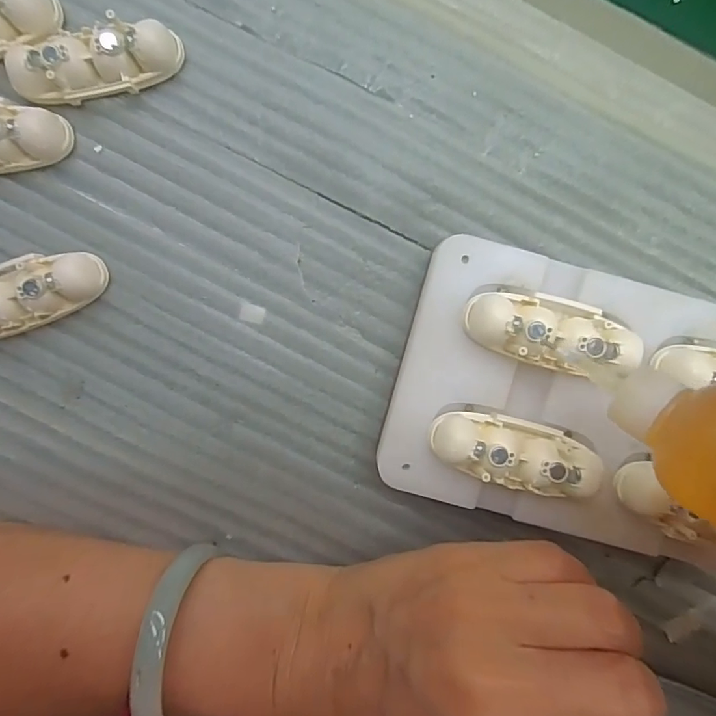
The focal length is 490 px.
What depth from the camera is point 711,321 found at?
0.19m

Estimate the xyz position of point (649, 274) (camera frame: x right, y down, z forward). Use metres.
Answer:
(0.120, -0.035, 0.204)

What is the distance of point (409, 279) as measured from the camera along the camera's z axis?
20.0 centimetres

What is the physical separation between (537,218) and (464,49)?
0.237 feet

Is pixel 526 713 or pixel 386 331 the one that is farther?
pixel 386 331

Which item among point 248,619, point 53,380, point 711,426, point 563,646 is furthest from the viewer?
point 53,380

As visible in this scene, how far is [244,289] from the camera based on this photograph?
0.20 meters

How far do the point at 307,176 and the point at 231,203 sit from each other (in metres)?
0.03

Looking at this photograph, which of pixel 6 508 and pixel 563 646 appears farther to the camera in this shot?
pixel 6 508

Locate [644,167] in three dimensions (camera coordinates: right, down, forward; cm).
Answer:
(11.6, -7.8, 19.8)

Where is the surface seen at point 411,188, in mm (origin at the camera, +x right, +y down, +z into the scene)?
(21, -68, 191)

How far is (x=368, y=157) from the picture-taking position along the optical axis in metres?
0.19

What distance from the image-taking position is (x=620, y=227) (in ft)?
0.66

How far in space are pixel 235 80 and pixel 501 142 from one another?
0.354 feet

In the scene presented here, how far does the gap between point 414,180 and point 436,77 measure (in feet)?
0.13

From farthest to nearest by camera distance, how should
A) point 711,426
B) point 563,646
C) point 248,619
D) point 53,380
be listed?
point 53,380 > point 248,619 > point 563,646 > point 711,426

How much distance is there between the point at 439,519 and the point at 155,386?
0.13 meters

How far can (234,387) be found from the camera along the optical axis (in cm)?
20.2

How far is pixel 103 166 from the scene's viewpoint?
0.622 ft

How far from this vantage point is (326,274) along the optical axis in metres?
0.20

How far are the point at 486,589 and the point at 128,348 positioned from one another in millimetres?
157

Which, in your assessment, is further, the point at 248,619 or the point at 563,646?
the point at 248,619

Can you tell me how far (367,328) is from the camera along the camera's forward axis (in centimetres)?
20.4
